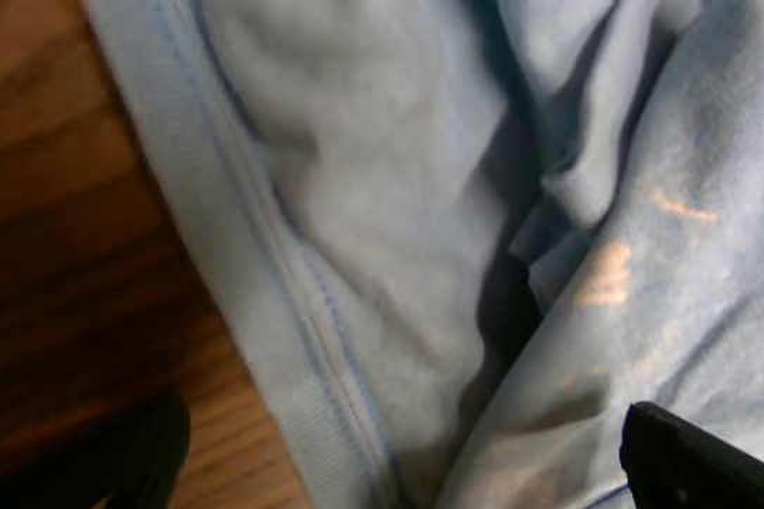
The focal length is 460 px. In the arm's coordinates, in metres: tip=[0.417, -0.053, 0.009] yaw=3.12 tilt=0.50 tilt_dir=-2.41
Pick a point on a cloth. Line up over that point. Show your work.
Cloth: pixel (416, 150)
Where the gripper would land: (373, 382)
Error right in the image ≈ 0.011 m
Error up in the image ≈ 0.057 m
Image right, in the arm's axes = (cos(yaw), sin(yaw)) = (cos(3.12), sin(3.12)) = (-1.000, 0.022)
Image up, in the arm's axes = (-sin(yaw), cos(yaw)) = (-0.022, -1.000)
Move = error right · image right + error up · image up = 0.011 · (-1.000, 0.022) + 0.057 · (-0.022, -1.000) = (-0.012, -0.057) m
Goal = tip + move = (0.417, -0.053) + (-0.012, -0.057) = (0.405, -0.110) m
Length of the move = √((-0.012)² + (-0.057)²) = 0.058 m
Lined up to begin with (within 0.02 m)? 0.058 ≥ 0.02, so no
